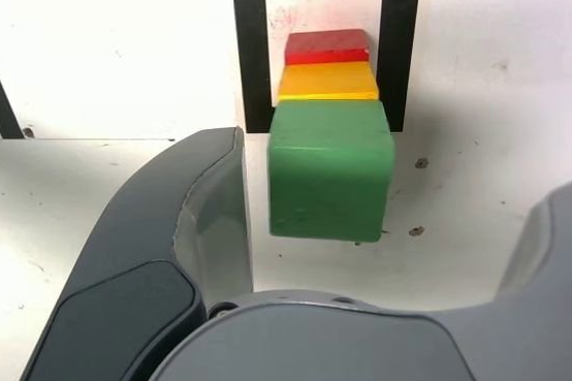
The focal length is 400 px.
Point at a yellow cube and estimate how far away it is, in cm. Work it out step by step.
Position in the image: (343, 80)
Edges: (281, 81), (374, 80)
Size in pixels = sqrt((374 - 281)^2 + (81 - 80)^2) = 93 px
Actual size: about 3.9 cm
Depth = focal length * actual size / size in pixels = 400 * 3.9 / 93 = 16.8 cm
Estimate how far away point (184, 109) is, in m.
0.264
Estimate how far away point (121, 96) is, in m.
0.267
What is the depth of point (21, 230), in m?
0.354
